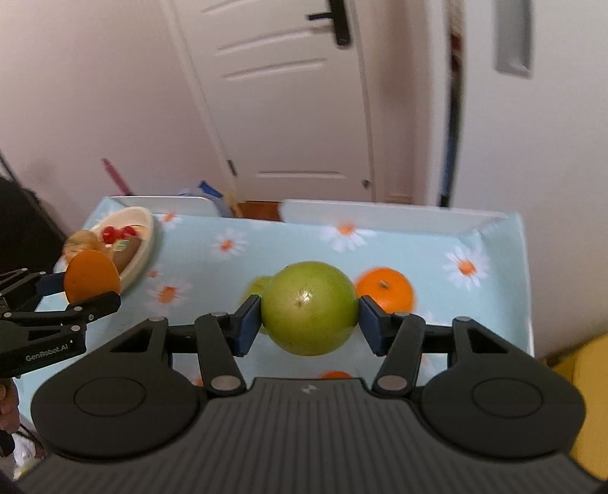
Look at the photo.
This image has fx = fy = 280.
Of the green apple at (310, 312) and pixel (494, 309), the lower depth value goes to the green apple at (310, 312).
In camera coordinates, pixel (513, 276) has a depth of 0.207m.
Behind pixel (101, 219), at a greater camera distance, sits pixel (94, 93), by 0.281m.
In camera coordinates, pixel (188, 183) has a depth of 1.293m.
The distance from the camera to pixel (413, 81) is 0.910m.
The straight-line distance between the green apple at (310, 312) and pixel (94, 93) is 1.114m.
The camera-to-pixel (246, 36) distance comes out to 0.948m.
